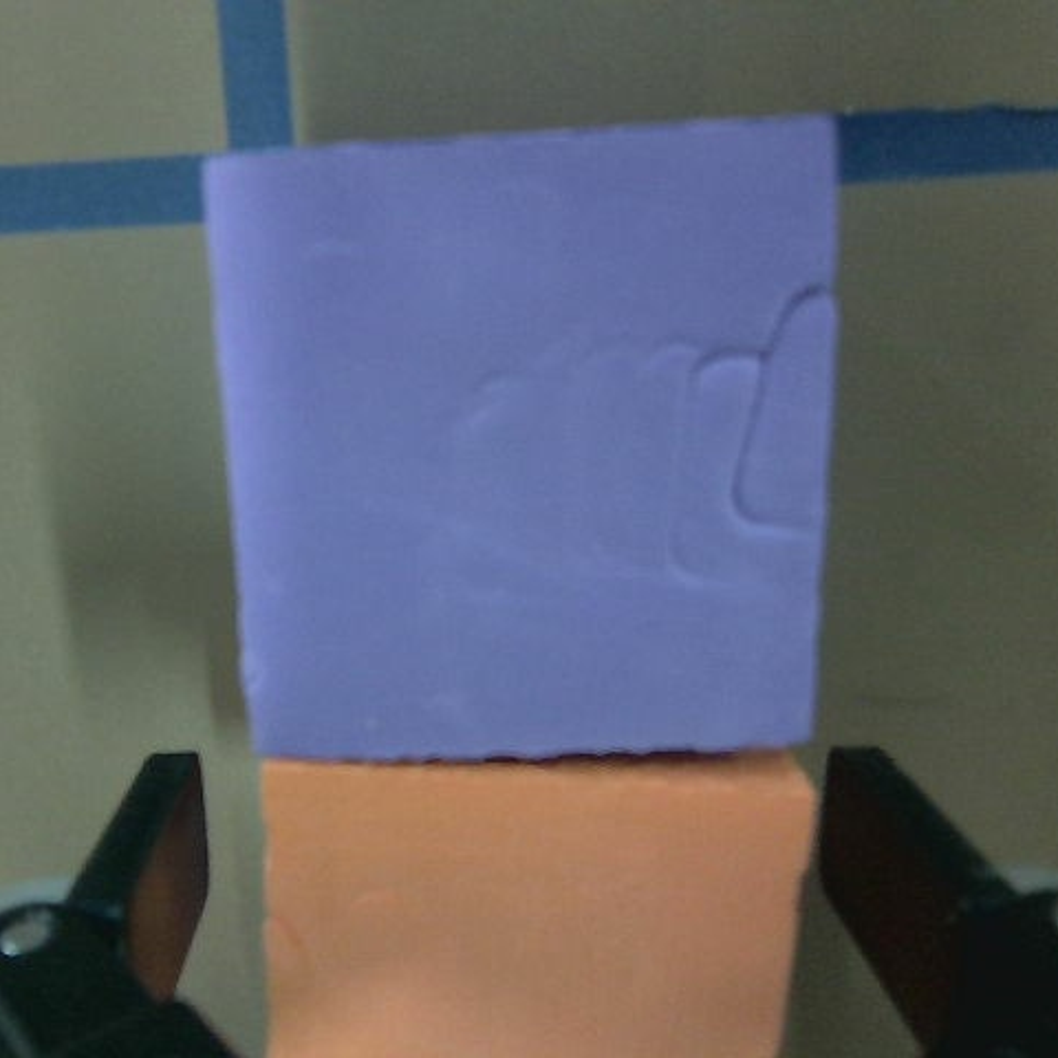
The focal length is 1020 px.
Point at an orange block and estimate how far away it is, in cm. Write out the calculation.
Location: (560, 909)
Opposite edges: (270, 905), (796, 905)
Apparent size = 796 − 270 = 526 px
Physical size ≈ 6.5 cm
Depth = focal length × physical size ÷ apparent size = 1020 × 6.5 ÷ 526 = 12.6 cm
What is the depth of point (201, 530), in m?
0.175
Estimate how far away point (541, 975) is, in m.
0.129
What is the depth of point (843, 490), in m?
0.170
